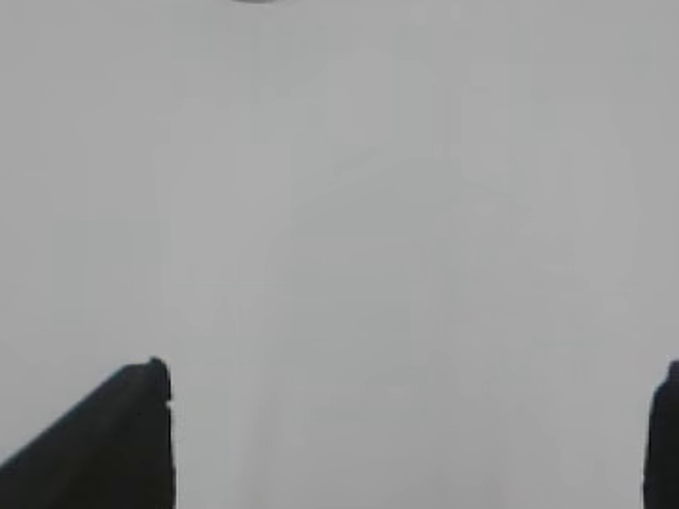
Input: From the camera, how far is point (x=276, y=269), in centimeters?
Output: Estimated at 41.2 centimeters.
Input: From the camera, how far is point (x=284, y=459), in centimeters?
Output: Estimated at 36.3 centimeters.
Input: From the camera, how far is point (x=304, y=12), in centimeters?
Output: Estimated at 50.9 centimeters.
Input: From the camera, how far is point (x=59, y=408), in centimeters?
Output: Estimated at 37.6 centimeters.
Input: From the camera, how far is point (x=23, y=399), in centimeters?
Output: Estimated at 37.8 centimeters.
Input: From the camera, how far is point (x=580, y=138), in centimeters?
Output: Estimated at 45.7 centimeters.
